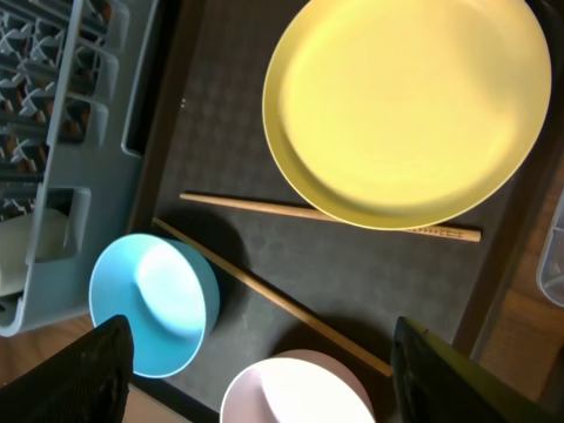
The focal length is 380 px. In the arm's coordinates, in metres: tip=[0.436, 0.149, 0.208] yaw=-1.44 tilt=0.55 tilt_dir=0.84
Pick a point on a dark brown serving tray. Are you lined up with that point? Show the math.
Dark brown serving tray: pixel (369, 276)
Going straight down, the gripper lands at: (361, 251)
Offset right in the image: about 0.007 m
Offset up in the image: about -0.019 m
Image right, in the arm's axes = (cos(yaw), sin(yaw)) = (cos(-1.44), sin(-1.44)) = (0.130, -0.991)
Image up, in the arm's axes = (-sin(yaw), cos(yaw)) = (0.991, 0.130)
Move = offset right * image right + offset up * image up = 0.007 * (0.130, -0.991) + (-0.019) * (0.991, 0.130) = (-0.018, -0.009) m
Goal = tip + move = (0.436, 0.149) + (-0.018, -0.009) = (0.418, 0.140) m
Distance to move = sqrt((-0.018)^2 + (-0.009)^2) = 0.02012 m
Lined up (within 0.02 m)? 0.02012 >= 0.02, so no
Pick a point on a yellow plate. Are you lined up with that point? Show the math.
Yellow plate: pixel (408, 87)
Going straight down, the gripper lands at: (361, 251)
Offset right in the image: about 0.032 m
Offset up in the image: about 0.120 m
Image right, in the arm's axes = (cos(yaw), sin(yaw)) = (cos(-1.44), sin(-1.44)) = (0.130, -0.991)
Image up, in the arm's axes = (-sin(yaw), cos(yaw)) = (0.991, 0.130)
Move = offset right * image right + offset up * image up = 0.032 * (0.130, -0.991) + 0.120 * (0.991, 0.130) = (0.123, -0.016) m
Goal = tip + move = (0.436, 0.149) + (0.123, -0.016) = (0.559, 0.133) m
Distance to move = sqrt(0.123^2 + (-0.016)^2) = 0.124 m
Lined up (within 0.02 m)? 0.124 >= 0.02, so no
